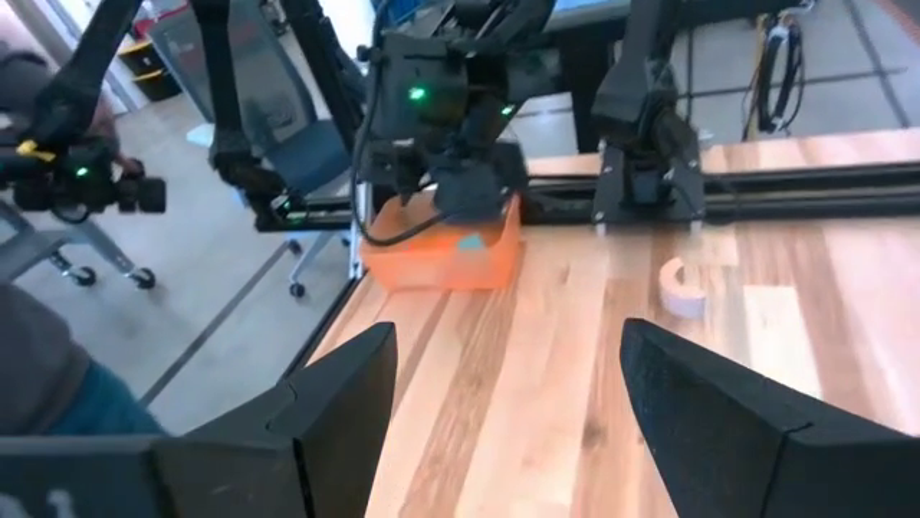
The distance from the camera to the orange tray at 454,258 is 533 millimetres.
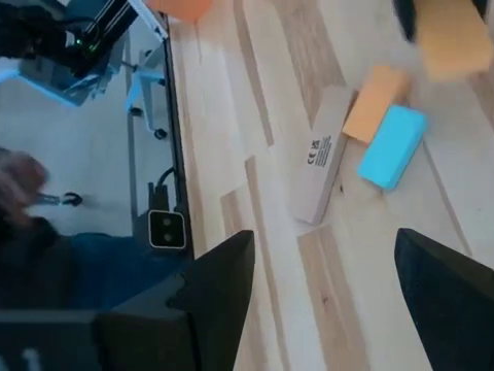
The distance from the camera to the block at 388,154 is 254 millimetres.
